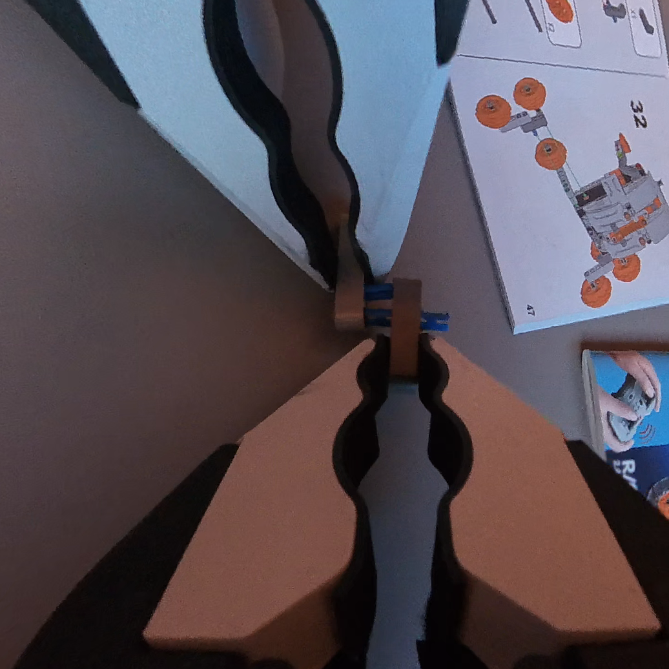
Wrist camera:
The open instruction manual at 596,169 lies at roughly 20.4 centimeters from the camera.
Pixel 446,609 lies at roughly 6.9 centimeters from the camera.
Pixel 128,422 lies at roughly 13.5 centimeters from the camera.
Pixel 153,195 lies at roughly 15.2 centimeters from the camera.
